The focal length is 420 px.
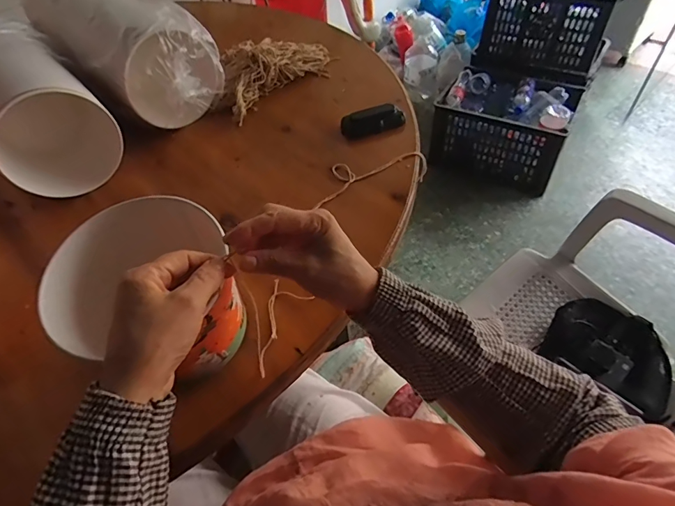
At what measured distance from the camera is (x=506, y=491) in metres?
0.332

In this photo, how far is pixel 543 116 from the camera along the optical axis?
4.745ft

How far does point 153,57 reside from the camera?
0.634 metres

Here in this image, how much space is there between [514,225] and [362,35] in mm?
976

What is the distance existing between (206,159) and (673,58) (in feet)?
8.184

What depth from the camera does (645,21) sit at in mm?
1996

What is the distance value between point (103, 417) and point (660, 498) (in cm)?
31.0

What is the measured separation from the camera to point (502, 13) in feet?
5.270

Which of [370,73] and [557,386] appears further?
[370,73]

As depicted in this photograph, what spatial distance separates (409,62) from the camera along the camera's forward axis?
199.3 cm

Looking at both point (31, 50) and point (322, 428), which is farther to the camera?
point (31, 50)

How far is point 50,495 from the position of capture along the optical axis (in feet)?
0.730

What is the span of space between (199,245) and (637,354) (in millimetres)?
833

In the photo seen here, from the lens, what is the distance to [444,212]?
63.30 inches

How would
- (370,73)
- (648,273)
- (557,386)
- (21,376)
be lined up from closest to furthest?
(557,386) < (21,376) < (370,73) < (648,273)

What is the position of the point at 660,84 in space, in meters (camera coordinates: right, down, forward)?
(1.557, -0.815, 2.020)

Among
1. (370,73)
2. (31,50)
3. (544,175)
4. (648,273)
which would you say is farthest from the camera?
(544,175)

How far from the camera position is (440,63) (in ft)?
6.285

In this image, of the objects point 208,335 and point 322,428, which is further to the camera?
point 322,428

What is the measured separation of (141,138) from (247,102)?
0.200m

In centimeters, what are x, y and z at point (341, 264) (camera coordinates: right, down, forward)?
(0.3, 0.9, 33.4)

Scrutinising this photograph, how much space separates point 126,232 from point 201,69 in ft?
1.529

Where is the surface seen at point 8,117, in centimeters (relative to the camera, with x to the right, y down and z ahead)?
(-50.1, -20.7, 62.2)
